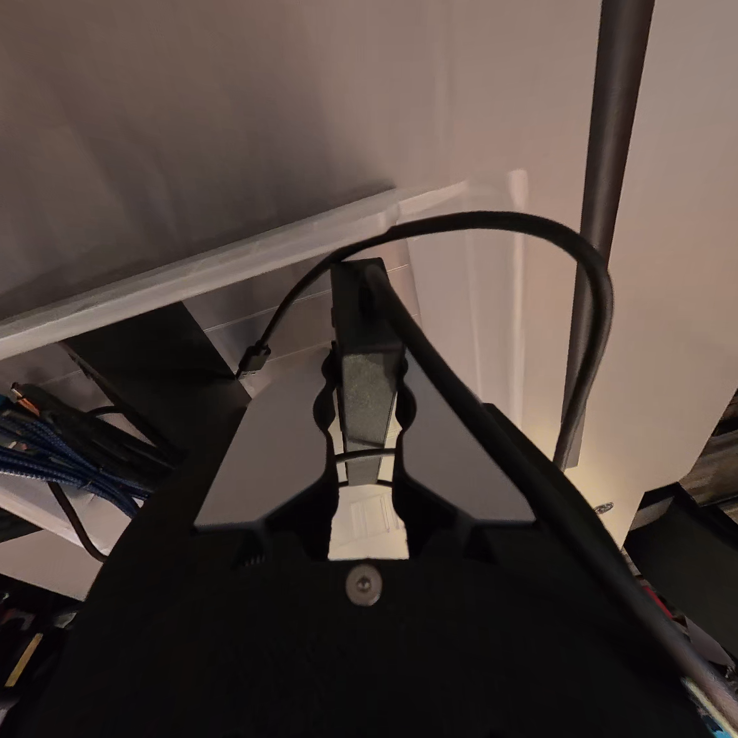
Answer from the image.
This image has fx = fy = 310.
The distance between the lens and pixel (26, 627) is 53.4 in.
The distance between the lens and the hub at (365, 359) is 4.0 in.
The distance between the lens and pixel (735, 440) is 68.9 in.
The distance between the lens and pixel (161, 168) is 5.7 in.
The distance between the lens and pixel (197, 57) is 4.9 in.
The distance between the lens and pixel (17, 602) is 53.7 in.
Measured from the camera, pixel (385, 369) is 4.2 in away.
